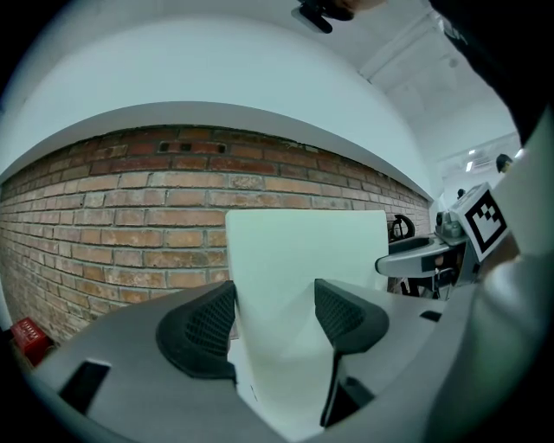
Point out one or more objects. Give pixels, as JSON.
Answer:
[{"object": "brick wall", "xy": [104, 224]}]

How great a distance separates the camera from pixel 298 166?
489mm

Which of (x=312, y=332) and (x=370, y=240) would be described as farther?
(x=370, y=240)

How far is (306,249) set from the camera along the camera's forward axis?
102 millimetres

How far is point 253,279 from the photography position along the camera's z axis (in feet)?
0.29

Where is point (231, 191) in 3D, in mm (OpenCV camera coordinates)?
(-135, -88, 387)

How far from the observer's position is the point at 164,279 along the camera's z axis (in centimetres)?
28.4

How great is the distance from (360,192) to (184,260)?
2.665 ft

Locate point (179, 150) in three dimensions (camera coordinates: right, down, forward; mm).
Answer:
(-310, -227, 338)

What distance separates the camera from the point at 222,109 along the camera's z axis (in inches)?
11.10

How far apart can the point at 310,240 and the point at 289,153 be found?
18.54 inches

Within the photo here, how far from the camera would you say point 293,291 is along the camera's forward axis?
3.80 inches

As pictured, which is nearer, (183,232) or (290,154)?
(183,232)

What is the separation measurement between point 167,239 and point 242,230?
356 mm

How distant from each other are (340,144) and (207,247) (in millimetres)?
603

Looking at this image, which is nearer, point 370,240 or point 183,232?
point 370,240

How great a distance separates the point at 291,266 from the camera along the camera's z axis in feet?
0.32

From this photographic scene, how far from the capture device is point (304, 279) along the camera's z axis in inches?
3.91
